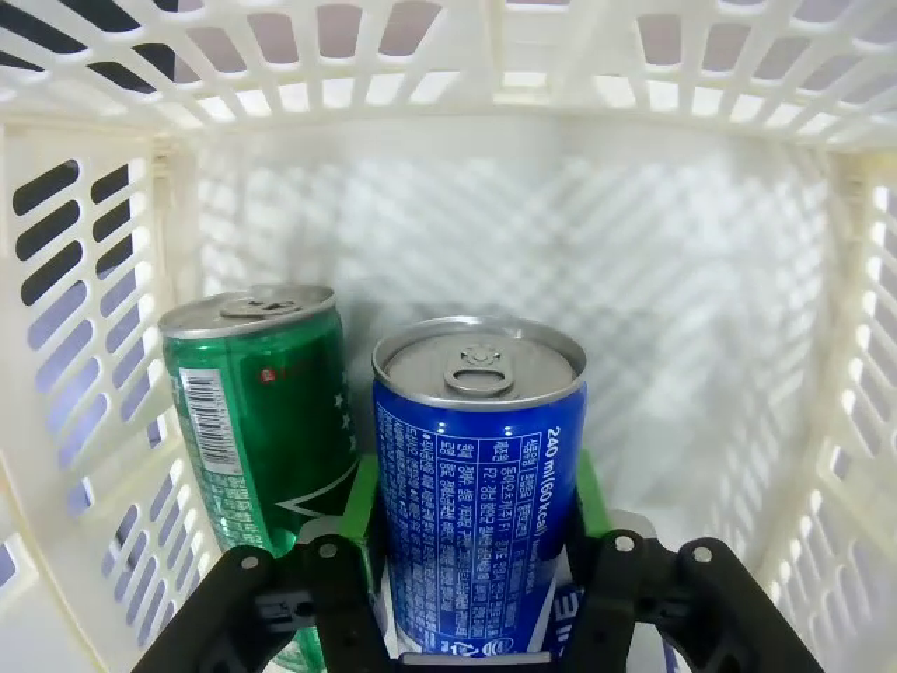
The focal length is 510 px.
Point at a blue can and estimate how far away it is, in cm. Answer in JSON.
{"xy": [481, 463], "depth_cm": 10.6}
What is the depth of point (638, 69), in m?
0.088
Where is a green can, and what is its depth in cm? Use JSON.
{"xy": [258, 407], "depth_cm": 11.8}
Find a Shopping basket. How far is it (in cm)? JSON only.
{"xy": [561, 223], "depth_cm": 14.4}
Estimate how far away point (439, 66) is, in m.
0.095
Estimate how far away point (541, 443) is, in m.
0.107
